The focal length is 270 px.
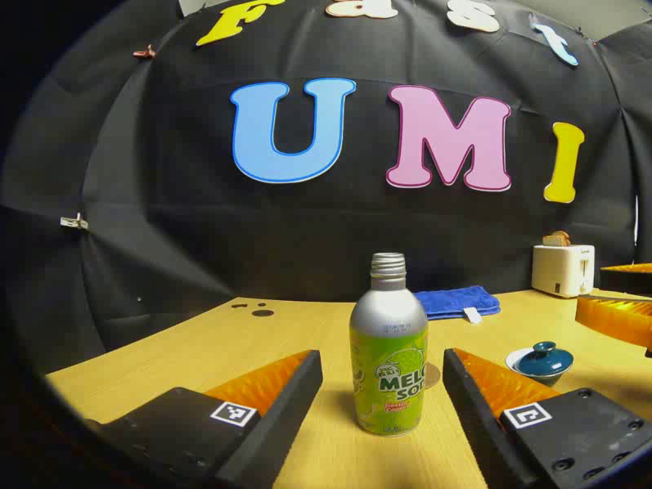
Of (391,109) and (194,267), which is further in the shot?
(194,267)

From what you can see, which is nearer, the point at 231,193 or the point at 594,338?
the point at 594,338

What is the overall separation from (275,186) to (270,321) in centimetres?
33.2

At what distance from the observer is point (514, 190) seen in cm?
54.2

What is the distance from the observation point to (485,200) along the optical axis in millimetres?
555

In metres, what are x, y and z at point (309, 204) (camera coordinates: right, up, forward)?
(-0.039, 0.102, 0.583)

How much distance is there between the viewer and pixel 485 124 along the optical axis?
503mm

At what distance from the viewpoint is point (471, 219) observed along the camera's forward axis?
569 millimetres

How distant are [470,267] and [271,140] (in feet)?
2.005

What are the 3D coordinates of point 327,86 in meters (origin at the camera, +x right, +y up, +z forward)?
(-0.019, 0.426, 0.523)

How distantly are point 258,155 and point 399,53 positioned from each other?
0.473m

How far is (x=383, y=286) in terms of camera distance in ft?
0.581

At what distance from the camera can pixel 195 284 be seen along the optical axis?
2.027ft

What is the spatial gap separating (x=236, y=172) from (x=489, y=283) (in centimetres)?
72.8

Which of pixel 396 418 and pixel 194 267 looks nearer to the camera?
pixel 396 418

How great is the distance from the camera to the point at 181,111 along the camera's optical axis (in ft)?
1.810

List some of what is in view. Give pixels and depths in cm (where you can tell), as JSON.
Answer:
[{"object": "green label", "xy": [389, 347], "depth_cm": 15.8}, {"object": "round brown coaster", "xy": [431, 375], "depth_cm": 27.7}, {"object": "teacup", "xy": [541, 362]}]

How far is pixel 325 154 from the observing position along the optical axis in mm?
549
